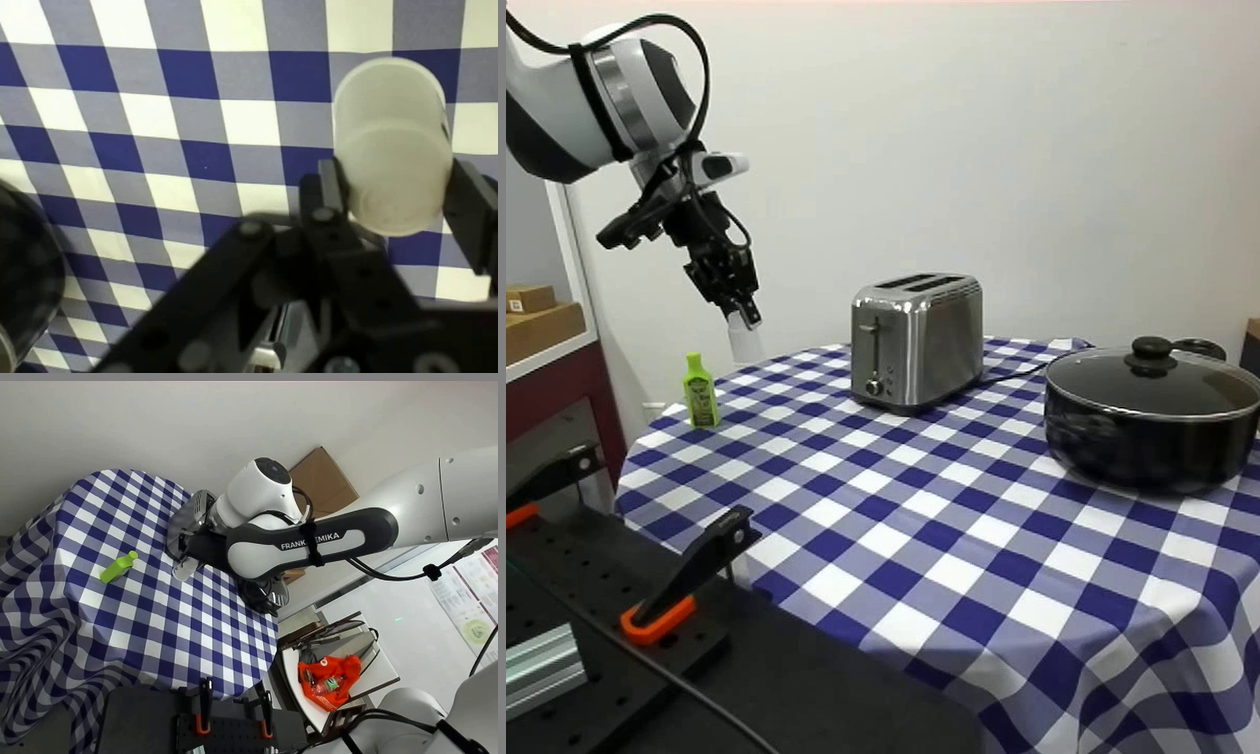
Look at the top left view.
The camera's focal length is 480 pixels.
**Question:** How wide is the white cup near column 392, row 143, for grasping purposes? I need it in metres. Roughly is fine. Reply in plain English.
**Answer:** I'd say 0.04 meters.

